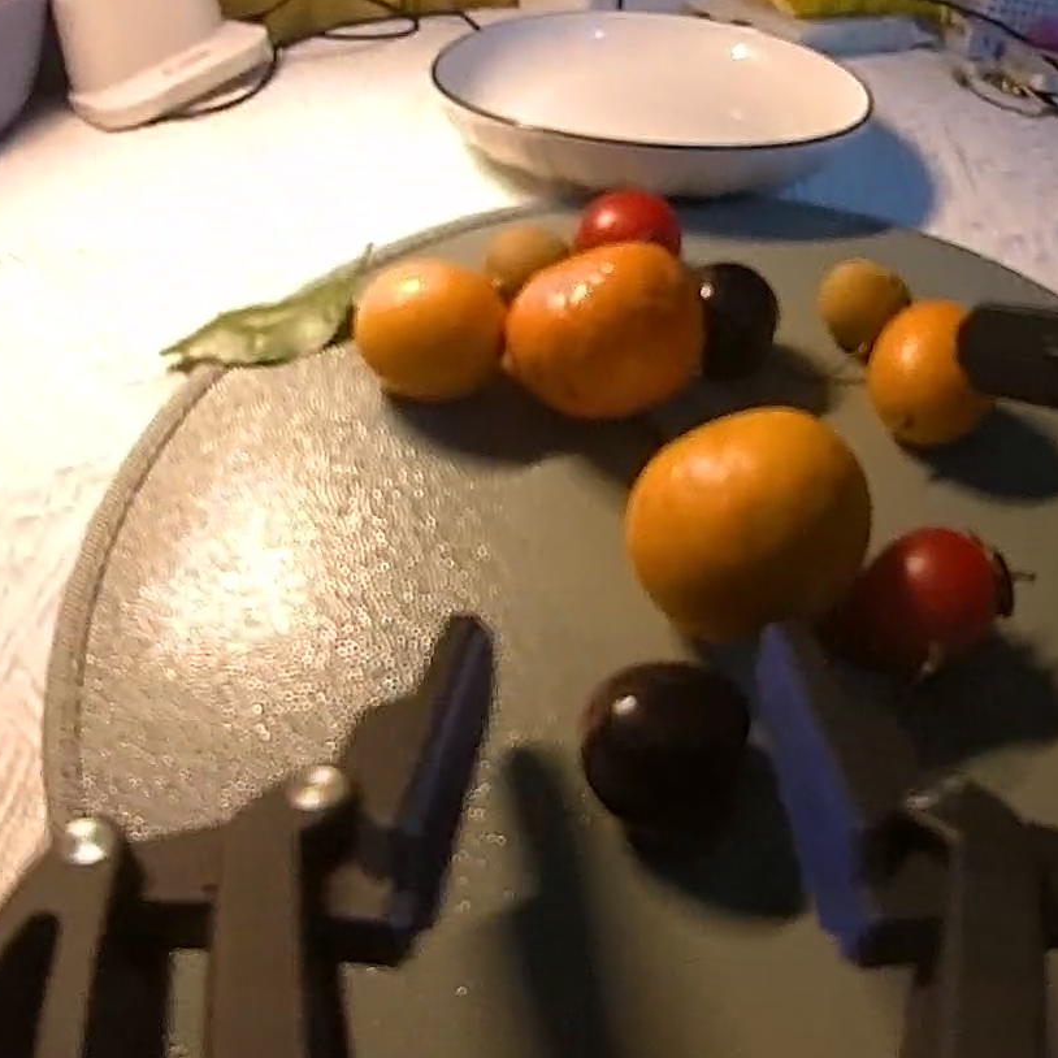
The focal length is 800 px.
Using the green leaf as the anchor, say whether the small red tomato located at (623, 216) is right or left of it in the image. Right
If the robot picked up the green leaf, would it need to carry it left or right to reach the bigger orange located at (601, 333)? Right
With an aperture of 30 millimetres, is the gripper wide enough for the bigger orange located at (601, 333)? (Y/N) N
